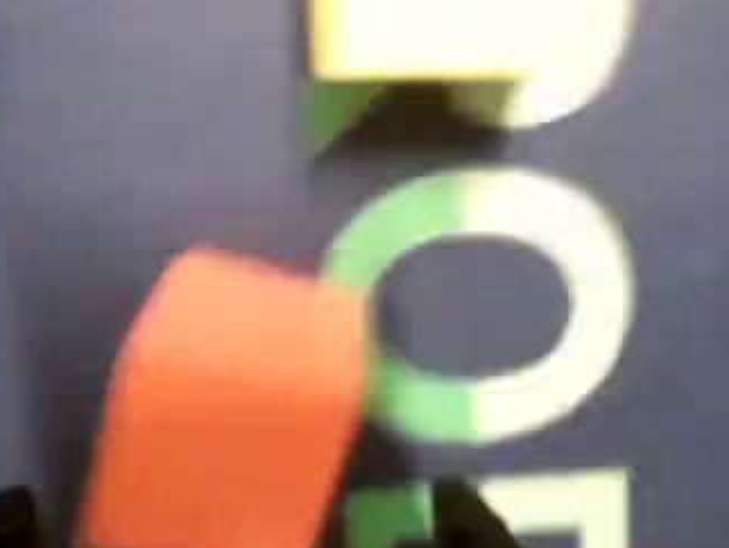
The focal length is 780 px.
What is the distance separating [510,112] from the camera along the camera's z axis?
10.7 cm

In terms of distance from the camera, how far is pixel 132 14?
0.100 m

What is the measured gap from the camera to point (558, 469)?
0.420 ft

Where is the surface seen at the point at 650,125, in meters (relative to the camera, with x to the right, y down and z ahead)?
(0.039, -0.020, 0.108)

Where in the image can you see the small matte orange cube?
(218, 413)

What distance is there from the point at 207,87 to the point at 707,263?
7.5cm

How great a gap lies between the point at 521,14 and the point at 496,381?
0.064 m

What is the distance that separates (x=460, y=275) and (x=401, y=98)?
0.090 feet

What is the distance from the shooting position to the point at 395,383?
12.2 cm

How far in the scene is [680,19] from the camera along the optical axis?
0.103 metres

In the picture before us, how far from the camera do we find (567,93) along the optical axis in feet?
0.350

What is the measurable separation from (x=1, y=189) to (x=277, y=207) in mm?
38

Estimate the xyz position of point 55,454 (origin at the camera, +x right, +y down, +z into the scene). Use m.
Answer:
(-0.047, 0.027, 0.122)

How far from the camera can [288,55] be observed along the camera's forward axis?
0.103 metres

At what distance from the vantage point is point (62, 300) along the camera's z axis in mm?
113
